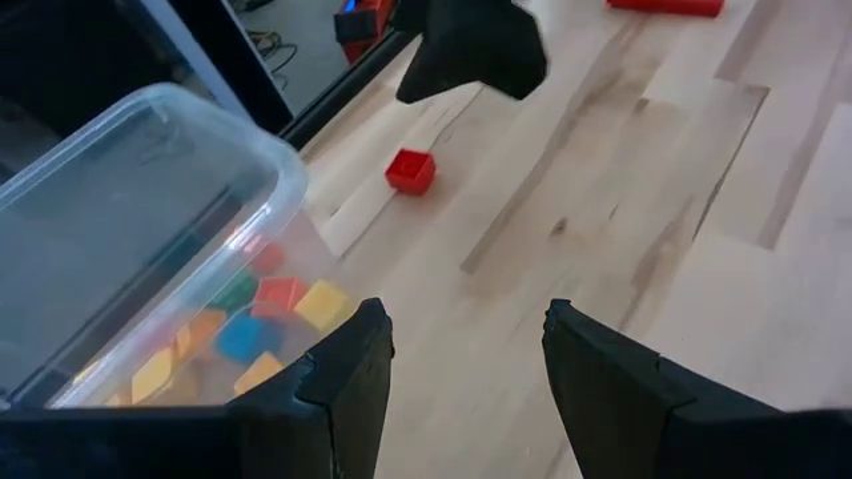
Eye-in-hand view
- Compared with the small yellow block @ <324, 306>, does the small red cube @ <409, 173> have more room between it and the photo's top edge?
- No
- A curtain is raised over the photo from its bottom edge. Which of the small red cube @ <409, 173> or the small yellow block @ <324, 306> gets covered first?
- The small yellow block
